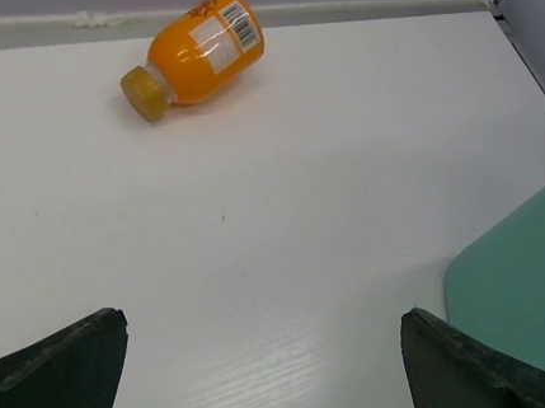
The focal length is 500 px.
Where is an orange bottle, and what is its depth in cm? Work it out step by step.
Pixel: (212, 41)
Endpoints: (131, 104), (252, 13)
Size in the image = sqrt((252 - 131)**2 + (104 - 13)**2) = 151 px
True size ~ 12.3 cm
Depth = focal length * true size / size in the image = 500 * 12.3 / 151 = 40.7 cm
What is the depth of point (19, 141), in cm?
37.6
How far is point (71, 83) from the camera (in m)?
0.411
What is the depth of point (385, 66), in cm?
53.9
